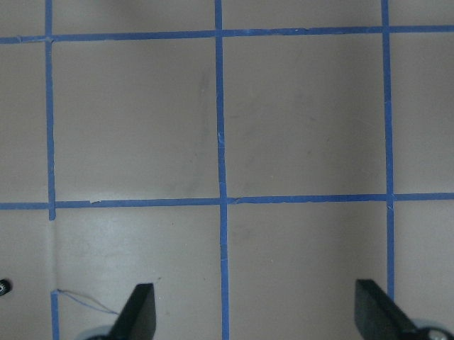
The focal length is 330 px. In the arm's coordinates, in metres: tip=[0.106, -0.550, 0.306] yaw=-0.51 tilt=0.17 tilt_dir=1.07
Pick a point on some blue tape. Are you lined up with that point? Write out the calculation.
Blue tape: at (54, 295)
Going straight down, the gripper lands at: (238, 222)
Gap right in the picture ≈ -0.268 m
Gap up in the picture ≈ -0.101 m
Picture right, in the arm's axes = (cos(yaw), sin(yaw)) = (cos(-0.51), sin(-0.51)) = (0.873, -0.488)
Picture up, in the arm's axes = (-sin(yaw), cos(yaw)) = (0.488, 0.873)
Move = gap right × picture right + gap up × picture up = -0.268 × (0.873, -0.488) + (-0.101) × (0.488, 0.873) = (-0.283, 0.043) m
Target = tip + move = (0.106, -0.550) + (-0.283, 0.043) = (-0.177, -0.507) m
Distance to move = √((-0.283)² + 0.043²) = 0.286 m
Lined up (within 0.02 m)? 0.286 ≥ 0.02, so no
